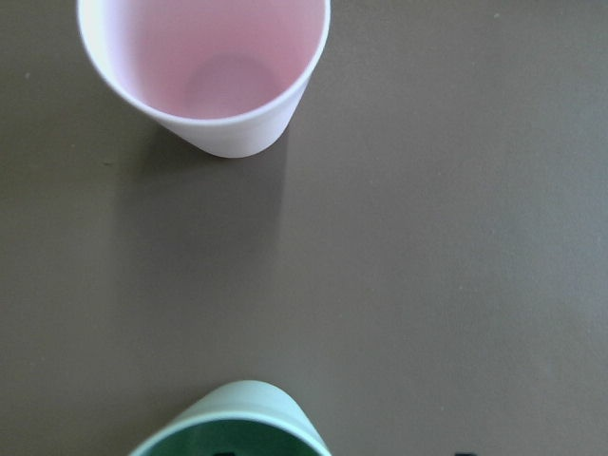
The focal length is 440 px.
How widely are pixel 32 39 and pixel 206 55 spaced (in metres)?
0.087

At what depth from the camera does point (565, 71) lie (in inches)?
9.01

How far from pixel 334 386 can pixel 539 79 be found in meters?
0.187

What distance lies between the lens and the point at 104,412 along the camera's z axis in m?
0.199

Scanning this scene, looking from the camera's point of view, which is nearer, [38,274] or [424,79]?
[38,274]

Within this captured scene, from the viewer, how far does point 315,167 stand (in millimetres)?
216

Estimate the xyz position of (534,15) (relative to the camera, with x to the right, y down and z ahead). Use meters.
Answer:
(0.121, -0.111, 0.231)

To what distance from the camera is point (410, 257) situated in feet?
0.702

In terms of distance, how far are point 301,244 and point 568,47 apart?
17.5 centimetres

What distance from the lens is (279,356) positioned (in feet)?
0.675

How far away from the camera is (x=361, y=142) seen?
21.9 cm

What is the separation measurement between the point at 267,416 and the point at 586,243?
0.177 meters

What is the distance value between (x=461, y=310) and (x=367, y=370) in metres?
0.054

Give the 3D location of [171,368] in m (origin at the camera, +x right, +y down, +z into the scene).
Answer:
(-0.062, 0.065, 0.202)

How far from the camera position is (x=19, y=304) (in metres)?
0.202

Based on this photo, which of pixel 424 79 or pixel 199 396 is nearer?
pixel 199 396

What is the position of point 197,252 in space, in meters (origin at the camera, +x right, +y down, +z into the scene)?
(-0.051, 0.012, 0.209)

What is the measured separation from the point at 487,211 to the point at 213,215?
13.5 centimetres

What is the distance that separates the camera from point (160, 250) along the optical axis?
208mm

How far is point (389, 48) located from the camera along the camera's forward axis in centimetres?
22.5
